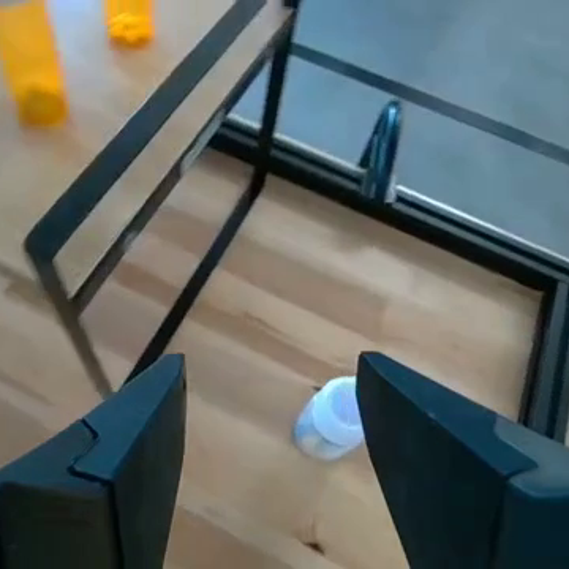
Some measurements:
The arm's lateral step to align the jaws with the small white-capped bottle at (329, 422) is 4 cm right.
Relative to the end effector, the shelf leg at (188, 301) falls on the left.
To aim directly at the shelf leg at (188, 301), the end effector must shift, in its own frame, down.
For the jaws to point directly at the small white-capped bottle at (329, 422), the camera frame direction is down.
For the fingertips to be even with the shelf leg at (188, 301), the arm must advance 22 cm.
